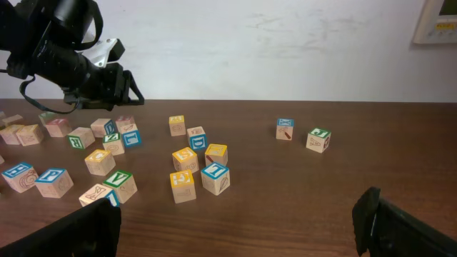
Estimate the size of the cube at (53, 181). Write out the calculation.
Real span ≈ 4.3 cm
Edge pixels: (45, 171), (63, 194)
Span in the image = √((63 - 45)² + (194 - 171)²) = 29 px
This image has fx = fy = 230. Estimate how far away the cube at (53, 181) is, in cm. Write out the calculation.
Distance from the camera = focal length × real span / span in the image = 230 × 4.3 / 29 = 34.1 cm
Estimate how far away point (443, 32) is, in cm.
49.1
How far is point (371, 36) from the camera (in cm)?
51.9
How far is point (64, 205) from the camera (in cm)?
32.6
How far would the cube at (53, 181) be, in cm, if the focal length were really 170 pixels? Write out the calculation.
Distance from the camera = focal length × real span / span in the image = 170 × 4.3 / 29 = 25.2 cm
